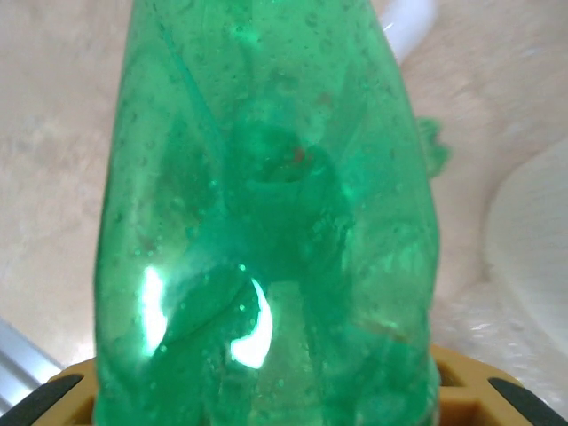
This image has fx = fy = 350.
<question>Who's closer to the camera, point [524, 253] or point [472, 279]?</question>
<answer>Point [524, 253], by the look of it.</answer>
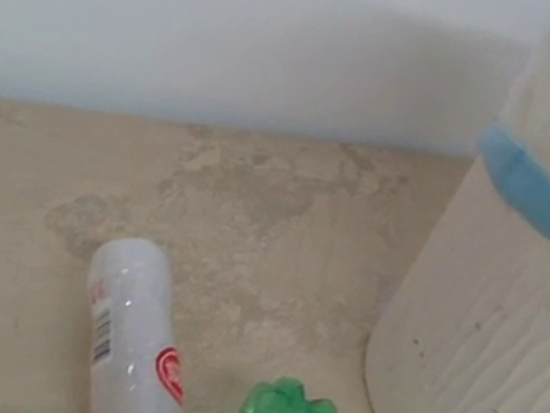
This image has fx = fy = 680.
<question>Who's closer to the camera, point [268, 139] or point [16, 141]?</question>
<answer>Point [16, 141], by the look of it.</answer>
